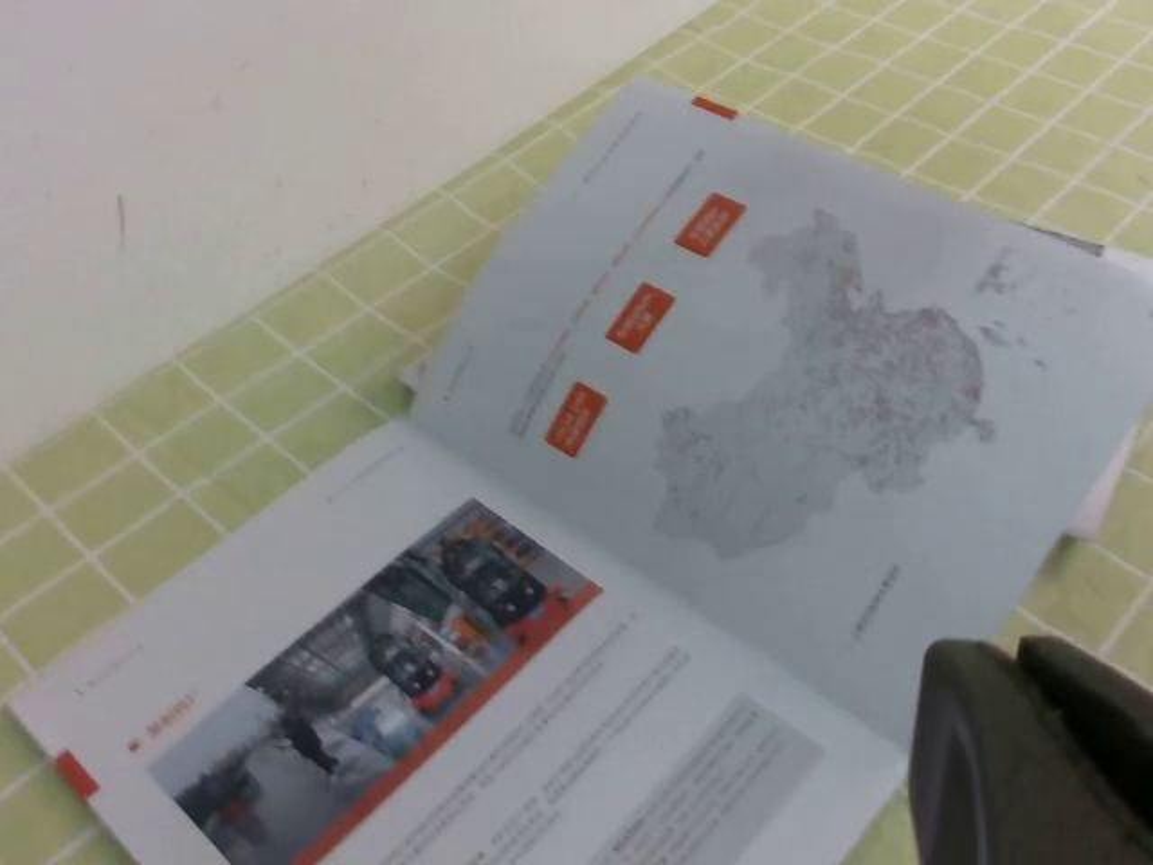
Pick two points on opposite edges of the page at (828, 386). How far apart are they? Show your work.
Actual size ≈ 28.3 cm
Edges: (540, 197), (1056, 537)
Apparent size = √((1056 - 540)² + (537 - 197)²) = 618 px
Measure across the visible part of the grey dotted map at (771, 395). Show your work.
Actual size ≈ 13.1 cm
Edges: (658, 452), (944, 310)
Apparent size = √((944 - 658)² + (452 - 310)²) = 319 px
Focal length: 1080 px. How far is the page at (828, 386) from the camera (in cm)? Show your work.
Distance = focal length · actual size / apparent size = 1080 · 28.3 / 618 = 49.5 cm
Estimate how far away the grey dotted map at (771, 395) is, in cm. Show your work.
Distance = focal length · actual size / apparent size = 1080 · 13.1 / 319 = 44.4 cm
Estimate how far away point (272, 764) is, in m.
0.424
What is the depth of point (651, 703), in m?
0.426
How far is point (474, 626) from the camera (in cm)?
45.9
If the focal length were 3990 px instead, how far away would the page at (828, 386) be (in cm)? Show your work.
Distance = focal length · actual size / apparent size = 3990 · 28.3 / 618 = 182.7 cm
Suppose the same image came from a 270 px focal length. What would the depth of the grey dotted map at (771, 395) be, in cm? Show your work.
Distance = focal length · actual size / apparent size = 270 · 13.1 / 319 = 11.1 cm
